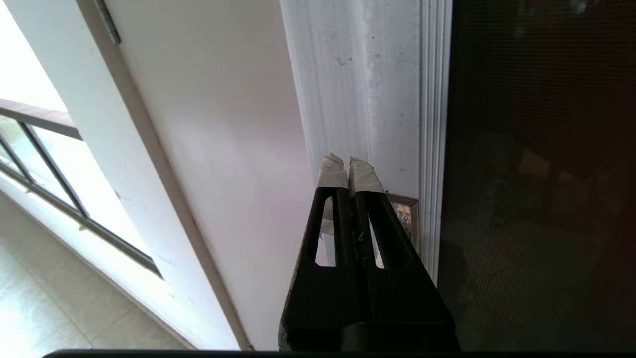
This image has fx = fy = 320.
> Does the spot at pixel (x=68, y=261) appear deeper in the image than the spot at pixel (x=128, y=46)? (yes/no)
yes
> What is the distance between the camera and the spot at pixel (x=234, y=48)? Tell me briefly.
The depth is 514 millimetres.
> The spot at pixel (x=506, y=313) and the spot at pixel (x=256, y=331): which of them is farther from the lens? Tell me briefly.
the spot at pixel (x=256, y=331)
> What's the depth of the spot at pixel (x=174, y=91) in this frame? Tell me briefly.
It's 684 millimetres away.
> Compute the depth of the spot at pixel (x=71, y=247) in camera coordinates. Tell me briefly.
Close to 2474 millimetres.
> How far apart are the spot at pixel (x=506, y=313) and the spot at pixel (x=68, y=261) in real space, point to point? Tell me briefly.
About 3020 millimetres.
